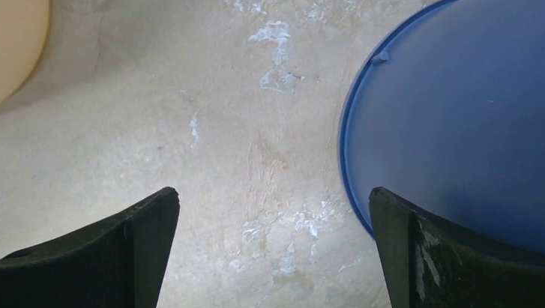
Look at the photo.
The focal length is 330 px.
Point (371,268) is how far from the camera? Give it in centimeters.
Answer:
29.1
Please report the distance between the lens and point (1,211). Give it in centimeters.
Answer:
29.4
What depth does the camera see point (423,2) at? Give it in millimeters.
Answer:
261
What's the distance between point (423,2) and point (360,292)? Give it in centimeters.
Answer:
25.5
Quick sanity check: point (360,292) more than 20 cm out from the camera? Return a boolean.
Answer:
True
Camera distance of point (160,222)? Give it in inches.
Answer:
5.0
